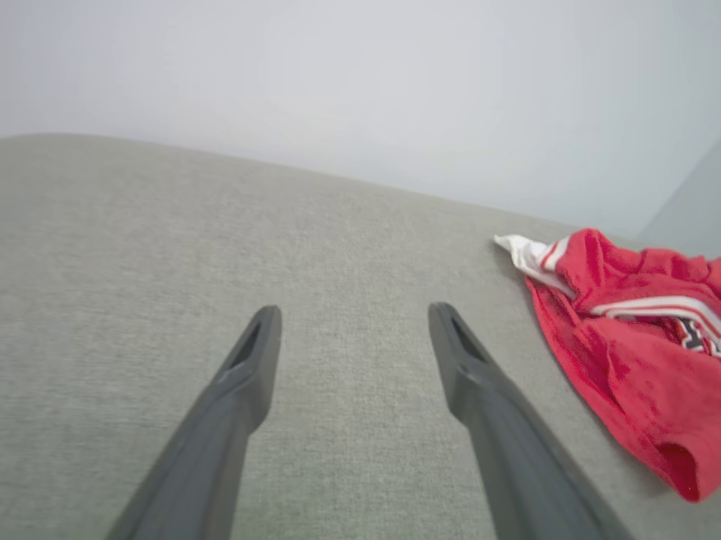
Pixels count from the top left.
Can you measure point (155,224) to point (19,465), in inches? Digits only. 7.0
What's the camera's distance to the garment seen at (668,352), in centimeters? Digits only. 24.8
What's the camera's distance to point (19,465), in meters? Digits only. 0.153
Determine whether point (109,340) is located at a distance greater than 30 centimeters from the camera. nope
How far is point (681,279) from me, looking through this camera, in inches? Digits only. 11.5
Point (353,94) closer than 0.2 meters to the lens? nope
